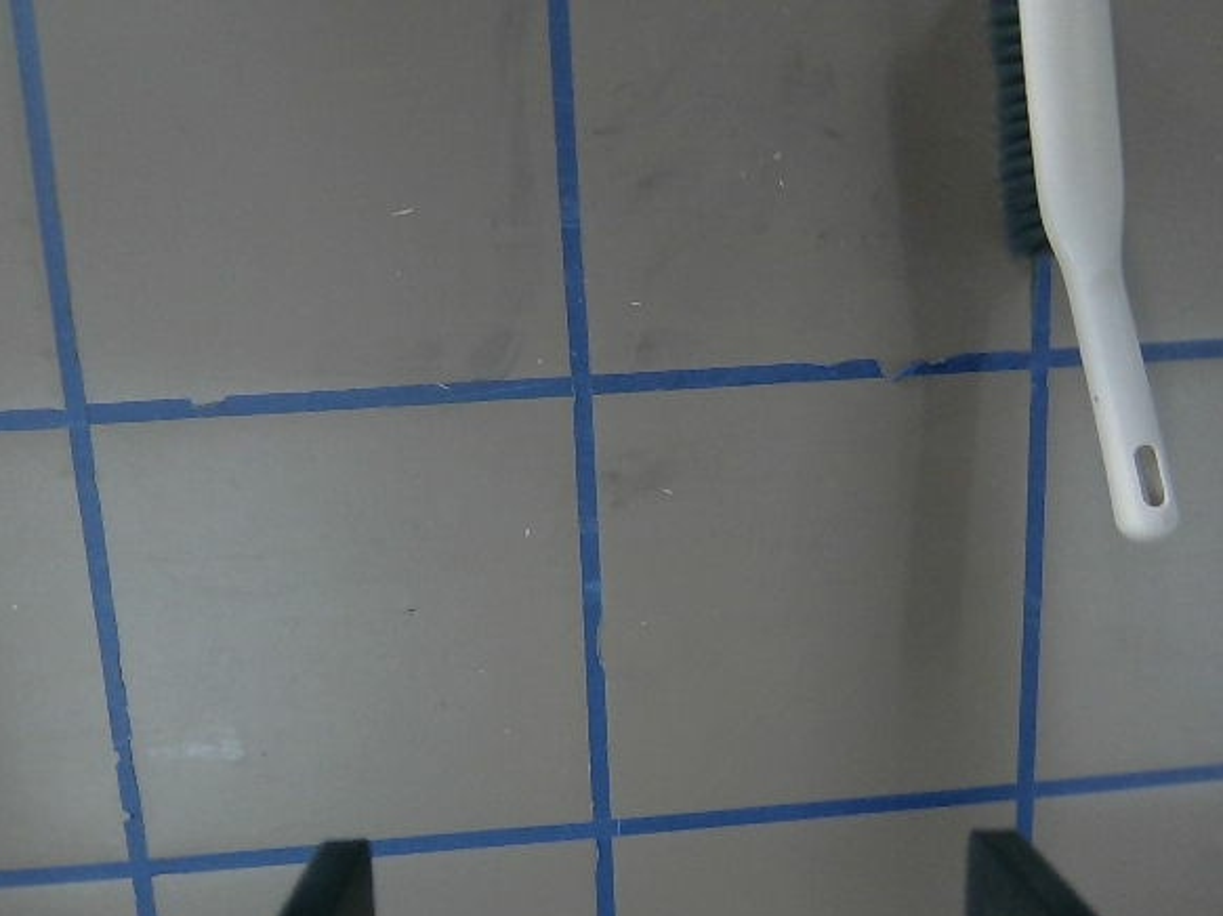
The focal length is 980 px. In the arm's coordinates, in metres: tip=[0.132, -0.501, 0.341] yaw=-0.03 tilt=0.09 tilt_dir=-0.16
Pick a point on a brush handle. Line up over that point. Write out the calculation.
Brush handle: pixel (1066, 32)
Where the gripper would land: (563, 544)
Error right in the image ≈ 0.221 m
Error up in the image ≈ 0.229 m
Image right, in the arm's axes = (cos(yaw), sin(yaw)) = (cos(-0.03), sin(-0.03)) = (1.000, -0.030)
Image up, in the arm's axes = (-sin(yaw), cos(yaw)) = (0.030, 1.000)
Move = error right · image right + error up · image up = 0.221 · (1.000, -0.030) + 0.229 · (0.030, 1.000) = (0.228, 0.222) m
Goal = tip + move = (0.132, -0.501) + (0.228, 0.222) = (0.360, -0.279) m
Distance to move = √(0.228² + 0.222²) = 0.318 m
Lined up to begin with (within 0.02 m)? 0.318 ≥ 0.02, so no
